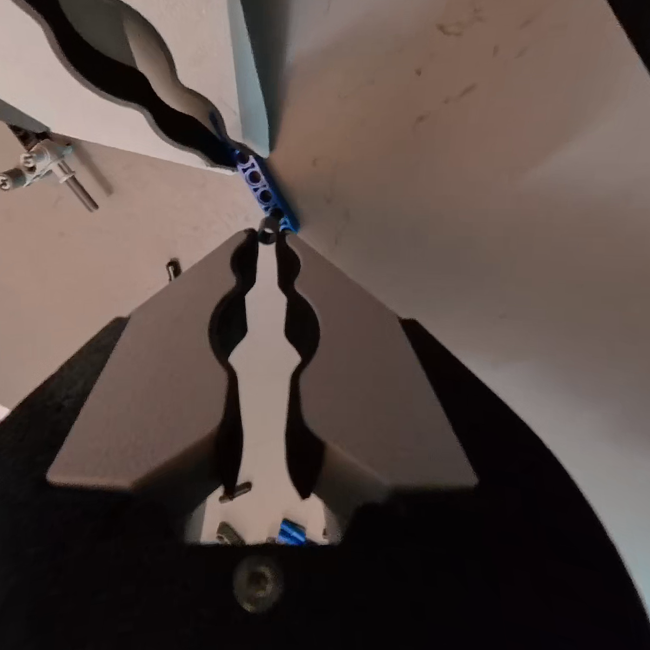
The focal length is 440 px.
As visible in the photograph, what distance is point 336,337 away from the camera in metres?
0.09

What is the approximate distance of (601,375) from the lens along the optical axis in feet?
0.62

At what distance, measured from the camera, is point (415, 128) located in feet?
0.48

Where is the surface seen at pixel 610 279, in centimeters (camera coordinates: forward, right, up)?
(16.8, 9.8, 1.8)

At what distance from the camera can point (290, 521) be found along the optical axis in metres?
0.27

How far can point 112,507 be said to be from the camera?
0.06 meters

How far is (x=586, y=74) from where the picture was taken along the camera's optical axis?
13.4 centimetres

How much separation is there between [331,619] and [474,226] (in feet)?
0.46

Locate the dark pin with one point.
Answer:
[267,234]

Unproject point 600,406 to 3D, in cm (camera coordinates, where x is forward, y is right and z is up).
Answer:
(19.9, 10.8, -3.1)

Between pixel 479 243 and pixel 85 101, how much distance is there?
0.14 metres

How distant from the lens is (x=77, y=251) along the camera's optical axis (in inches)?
7.32

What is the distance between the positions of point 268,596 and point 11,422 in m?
0.05

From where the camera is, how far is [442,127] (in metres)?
0.14
